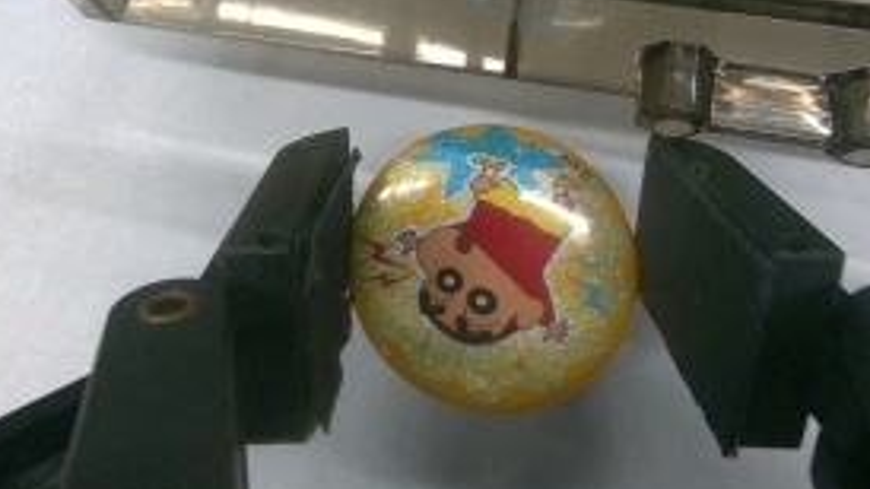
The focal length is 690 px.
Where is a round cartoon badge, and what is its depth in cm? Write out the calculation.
Pixel: (496, 274)
Endpoints: (495, 128), (495, 411)
Span in pixels = 411 - 128 = 283 px
Actual span: about 3.6 cm
Depth = focal length * actual span / span in pixels = 690 * 3.6 / 283 = 8.8 cm
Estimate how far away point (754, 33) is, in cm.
8.8
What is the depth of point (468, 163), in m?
0.090
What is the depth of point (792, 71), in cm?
9.4
